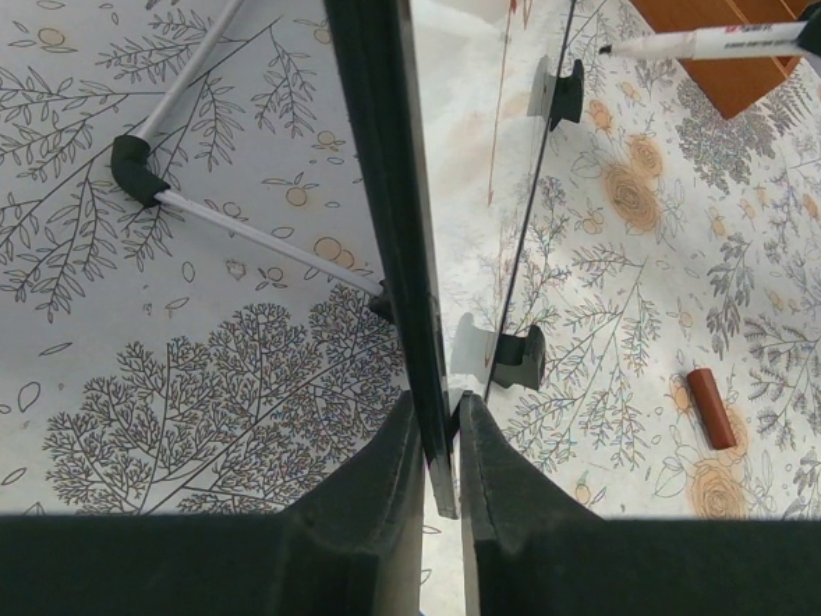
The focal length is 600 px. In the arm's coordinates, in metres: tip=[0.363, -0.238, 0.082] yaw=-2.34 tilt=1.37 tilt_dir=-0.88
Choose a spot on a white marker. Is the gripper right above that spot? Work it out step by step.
White marker: at (731, 42)
Where the gripper would land: (344, 465)
Gap right in the picture ≈ 0.088 m
Gap up in the picture ≈ 0.134 m
Picture right, in the arm's axes = (cos(yaw), sin(yaw)) = (cos(-2.34), sin(-2.34)) = (-0.696, -0.718)
Picture up, in the arm's axes = (-sin(yaw), cos(yaw)) = (0.718, -0.696)
Move = gap right · picture right + gap up · picture up = 0.088 · (-0.696, -0.718) + 0.134 · (0.718, -0.696) = (0.035, -0.156) m
Goal = tip + move = (0.363, -0.238) + (0.035, -0.156) = (0.398, -0.394) m
Distance to move = √(0.035² + (-0.156)²) = 0.160 m
Lined up (within 0.02 m)? 0.160 ≥ 0.02, so no
